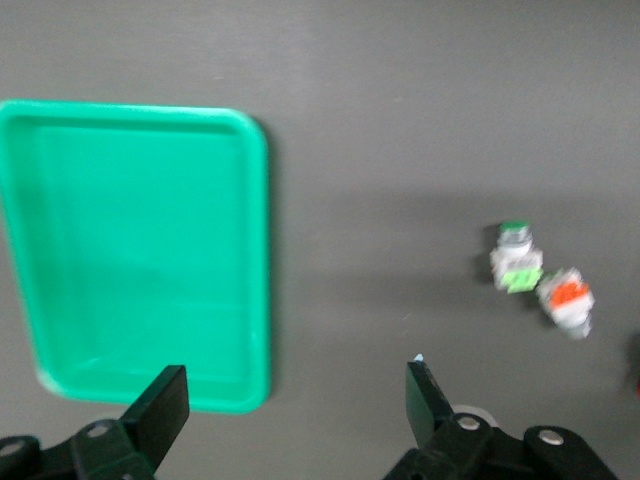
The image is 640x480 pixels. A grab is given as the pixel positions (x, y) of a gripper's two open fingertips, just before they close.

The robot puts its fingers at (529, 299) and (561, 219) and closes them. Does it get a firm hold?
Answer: No

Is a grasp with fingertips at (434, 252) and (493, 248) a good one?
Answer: No

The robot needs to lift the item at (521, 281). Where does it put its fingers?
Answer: [[481, 256], [543, 249]]

